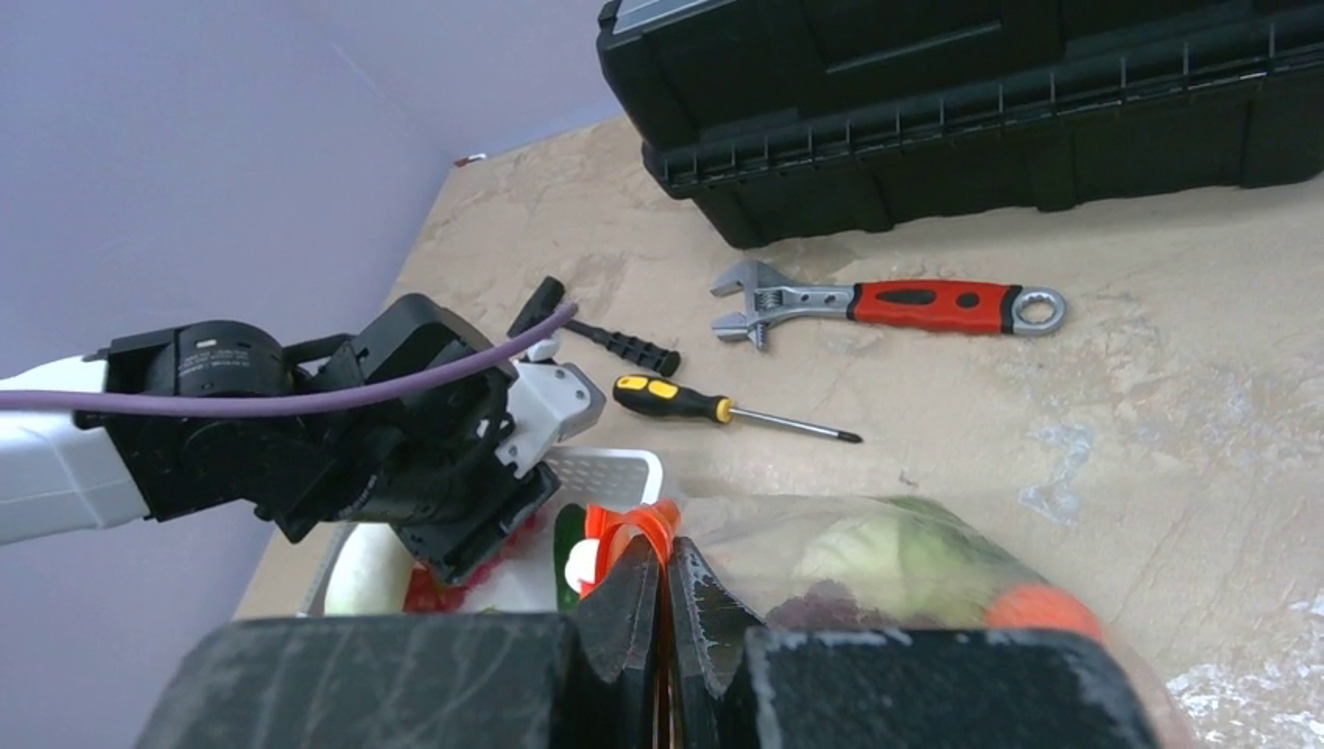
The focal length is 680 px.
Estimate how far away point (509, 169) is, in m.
0.875
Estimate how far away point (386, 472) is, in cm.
33.0
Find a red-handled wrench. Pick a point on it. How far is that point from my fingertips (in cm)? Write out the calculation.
Where the fingertips would meet: pixel (663, 550), depth ≈ 14.6 cm
Red-handled wrench: pixel (936, 305), depth ≈ 44.0 cm
Ahead = object depth − fingertip depth = 44.0 − 14.6 = 29.4 cm
Right of the fingertips ≈ 17.3 cm
Down from the fingertips ≈ -8.7 cm
Straight-line distance = √(ahead² + right² + down²) = √(29.4² + 17.3² + (-8.7)²) = 35.2 cm
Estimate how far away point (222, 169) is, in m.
0.737
